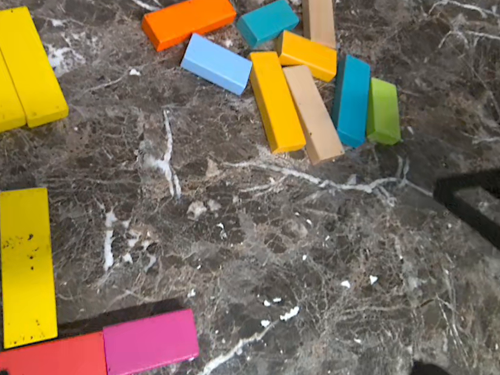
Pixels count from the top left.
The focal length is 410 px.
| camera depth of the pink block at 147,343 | 25.9 cm |
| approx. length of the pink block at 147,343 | 5.9 cm |
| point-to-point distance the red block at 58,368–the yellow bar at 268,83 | 26.6 cm |
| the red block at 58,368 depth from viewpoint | 24.0 cm |
